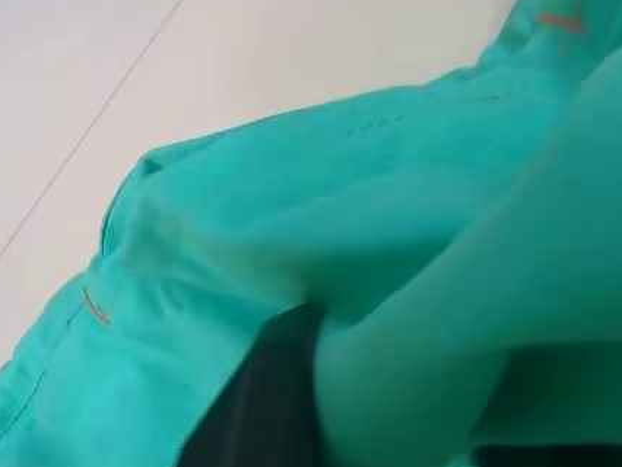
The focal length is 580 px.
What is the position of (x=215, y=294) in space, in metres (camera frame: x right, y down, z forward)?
(-0.019, 0.012, 0.113)

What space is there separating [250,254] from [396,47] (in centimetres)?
20.0

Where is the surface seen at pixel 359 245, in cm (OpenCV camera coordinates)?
(0.7, 0.2, 7.9)

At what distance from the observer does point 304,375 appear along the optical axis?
67mm

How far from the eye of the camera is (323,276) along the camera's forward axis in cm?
8.0

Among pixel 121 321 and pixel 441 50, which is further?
pixel 441 50

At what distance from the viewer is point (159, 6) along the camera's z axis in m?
0.333

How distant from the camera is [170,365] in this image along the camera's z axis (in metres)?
0.128

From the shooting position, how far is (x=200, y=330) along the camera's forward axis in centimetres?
11.9

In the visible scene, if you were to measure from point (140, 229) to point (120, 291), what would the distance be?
0.069 ft

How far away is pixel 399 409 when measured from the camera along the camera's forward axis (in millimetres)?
62

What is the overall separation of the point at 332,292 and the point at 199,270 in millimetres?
43

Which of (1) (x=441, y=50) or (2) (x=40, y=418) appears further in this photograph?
(1) (x=441, y=50)

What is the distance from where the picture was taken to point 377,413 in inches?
2.47

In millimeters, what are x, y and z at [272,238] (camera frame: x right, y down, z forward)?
(-6, 1, 90)

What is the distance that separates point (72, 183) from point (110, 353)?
0.131m

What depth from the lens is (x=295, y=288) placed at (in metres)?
0.083

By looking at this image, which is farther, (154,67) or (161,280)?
(154,67)

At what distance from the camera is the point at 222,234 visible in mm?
104

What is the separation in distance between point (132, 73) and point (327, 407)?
0.871 ft
